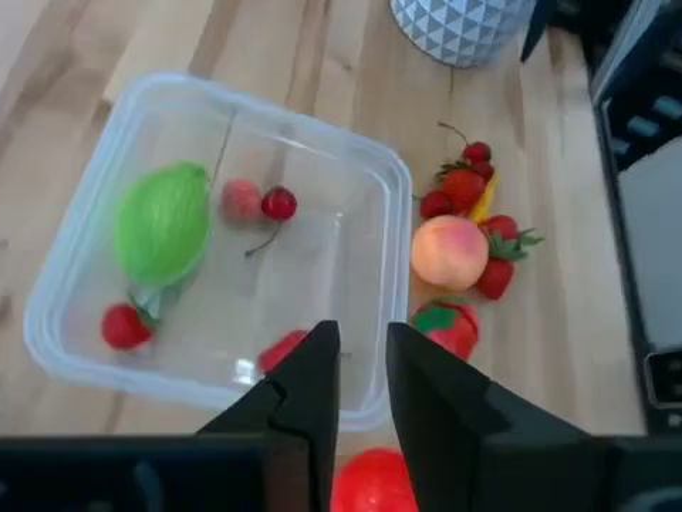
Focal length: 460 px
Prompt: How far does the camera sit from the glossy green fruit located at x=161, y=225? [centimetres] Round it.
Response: Approximately 23 centimetres.

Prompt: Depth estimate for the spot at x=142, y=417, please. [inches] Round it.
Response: Estimated at 9 inches.

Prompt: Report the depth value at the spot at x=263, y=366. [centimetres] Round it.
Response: 26 centimetres or so.

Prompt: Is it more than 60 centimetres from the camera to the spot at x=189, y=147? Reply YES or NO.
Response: NO

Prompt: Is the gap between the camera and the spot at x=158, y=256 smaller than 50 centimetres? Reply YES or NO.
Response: YES

